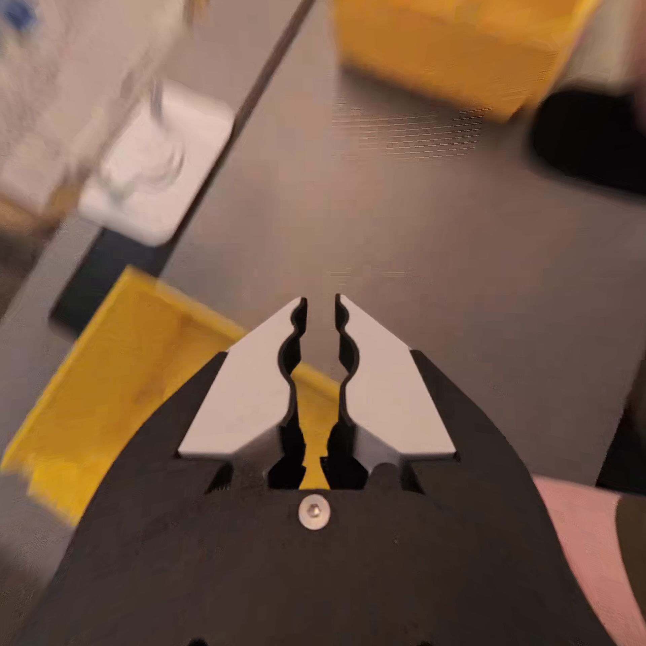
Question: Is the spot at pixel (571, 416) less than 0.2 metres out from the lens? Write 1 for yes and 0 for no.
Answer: 0

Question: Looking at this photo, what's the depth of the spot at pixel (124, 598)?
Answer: Around 0.041 metres

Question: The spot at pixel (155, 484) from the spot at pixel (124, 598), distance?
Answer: Around 0.020 metres

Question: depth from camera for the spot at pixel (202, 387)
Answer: Around 0.081 metres

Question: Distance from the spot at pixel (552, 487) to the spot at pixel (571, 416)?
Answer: Around 0.105 metres

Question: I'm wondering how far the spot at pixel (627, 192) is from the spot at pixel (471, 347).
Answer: Around 0.270 metres

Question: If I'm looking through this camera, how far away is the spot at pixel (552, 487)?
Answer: Around 0.241 metres

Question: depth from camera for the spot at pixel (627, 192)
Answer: Around 0.330 metres

